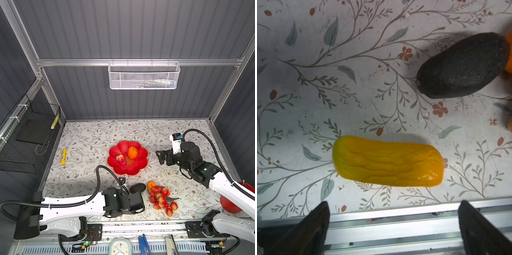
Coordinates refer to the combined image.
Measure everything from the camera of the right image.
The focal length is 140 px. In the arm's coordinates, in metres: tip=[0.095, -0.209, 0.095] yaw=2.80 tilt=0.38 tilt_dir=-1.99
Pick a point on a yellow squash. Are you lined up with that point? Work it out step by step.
Yellow squash: at (387, 162)
Where the gripper would land: (390, 179)
Offset right in the picture ≈ -0.003 m
Offset up in the picture ≈ 0.015 m
Picture right, in the arm's axes = (cos(yaw), sin(yaw)) = (cos(2.80), sin(2.80)) = (-0.942, 0.335)
Picture up, in the arm's axes = (-sin(yaw), cos(yaw)) = (-0.335, -0.942)
Move = offset right · picture right + offset up · picture up = -0.003 · (-0.942, 0.335) + 0.015 · (-0.335, -0.942) = (-0.002, -0.015) m
Goal = tip + move = (0.095, -0.209) + (-0.002, -0.015) = (0.093, -0.224) m
Distance to move = √((-0.002)² + (-0.015)²) = 0.015 m
Lined up (within 0.02 m)? 0.015 < 0.02, so yes
